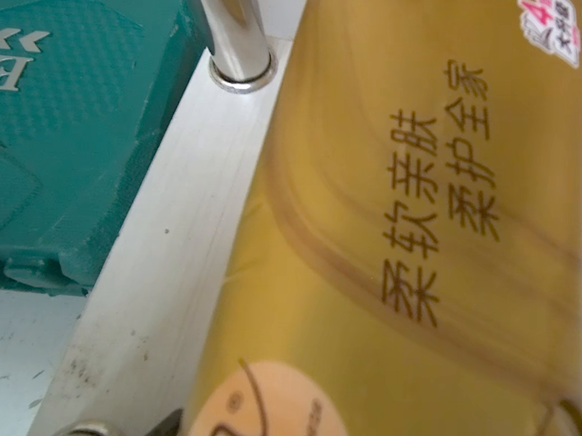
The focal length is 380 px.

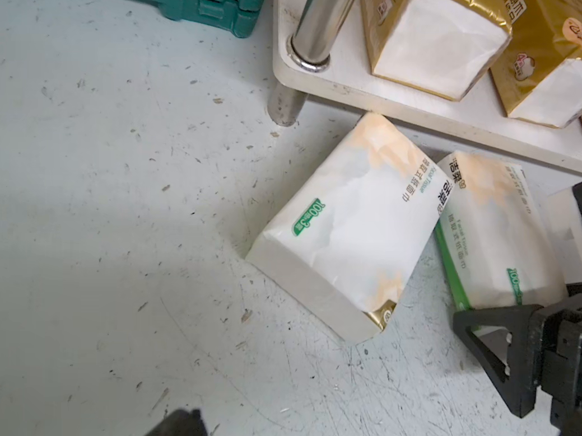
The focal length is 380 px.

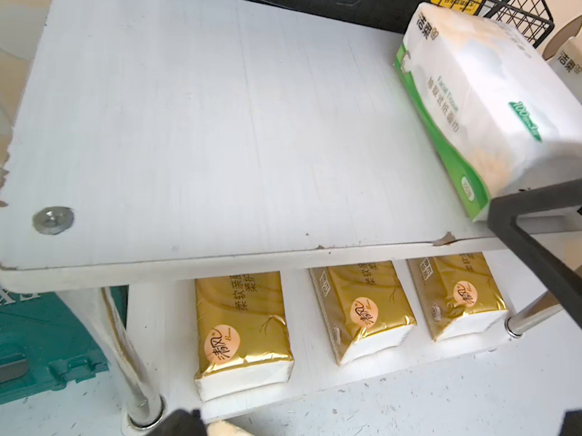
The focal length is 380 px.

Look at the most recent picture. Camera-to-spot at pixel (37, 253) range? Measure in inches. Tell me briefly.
About 6.2 inches.

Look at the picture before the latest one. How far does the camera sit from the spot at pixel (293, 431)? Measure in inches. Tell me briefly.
8.9 inches.

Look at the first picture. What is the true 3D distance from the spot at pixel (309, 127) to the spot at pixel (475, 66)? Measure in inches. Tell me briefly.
Around 1.7 inches, point to point.

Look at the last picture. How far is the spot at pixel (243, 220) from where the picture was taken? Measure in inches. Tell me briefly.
The camera is 7.0 inches from the spot at pixel (243, 220).

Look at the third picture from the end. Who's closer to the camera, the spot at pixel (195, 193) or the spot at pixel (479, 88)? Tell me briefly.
That would be the spot at pixel (479, 88).

